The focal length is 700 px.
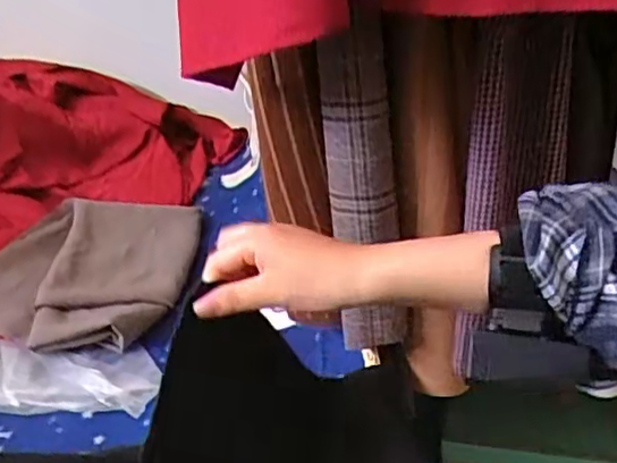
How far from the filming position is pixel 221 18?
1.466 feet

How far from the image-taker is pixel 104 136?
108.2 centimetres

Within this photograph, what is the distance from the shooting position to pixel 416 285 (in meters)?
0.433

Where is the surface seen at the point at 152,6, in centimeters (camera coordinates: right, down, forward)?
(-21.3, -30.8, 94.6)

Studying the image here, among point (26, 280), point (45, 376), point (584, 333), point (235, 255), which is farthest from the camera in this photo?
point (26, 280)

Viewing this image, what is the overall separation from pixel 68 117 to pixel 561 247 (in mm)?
865

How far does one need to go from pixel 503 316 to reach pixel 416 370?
0.961ft

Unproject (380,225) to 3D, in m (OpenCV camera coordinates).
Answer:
(0.062, -0.005, 0.607)

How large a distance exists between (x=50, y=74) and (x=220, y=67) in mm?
696

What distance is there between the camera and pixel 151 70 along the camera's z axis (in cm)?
112.7

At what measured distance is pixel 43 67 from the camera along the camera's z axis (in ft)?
3.500

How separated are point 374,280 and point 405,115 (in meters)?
0.193

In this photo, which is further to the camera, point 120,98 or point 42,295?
point 120,98

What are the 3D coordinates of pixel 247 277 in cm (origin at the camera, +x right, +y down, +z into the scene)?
(-4.0, 3.0, 46.2)

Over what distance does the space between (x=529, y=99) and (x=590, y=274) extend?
0.220 m

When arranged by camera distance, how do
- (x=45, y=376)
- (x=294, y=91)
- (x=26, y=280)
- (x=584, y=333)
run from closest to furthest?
(x=584, y=333), (x=294, y=91), (x=45, y=376), (x=26, y=280)

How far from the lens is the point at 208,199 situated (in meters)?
1.011

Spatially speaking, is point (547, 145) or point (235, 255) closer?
point (235, 255)

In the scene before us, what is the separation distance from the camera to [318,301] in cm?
44.3

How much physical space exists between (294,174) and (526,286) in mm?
247

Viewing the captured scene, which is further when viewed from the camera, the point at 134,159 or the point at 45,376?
the point at 134,159

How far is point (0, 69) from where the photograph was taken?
1.053 meters

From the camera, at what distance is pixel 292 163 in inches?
23.31
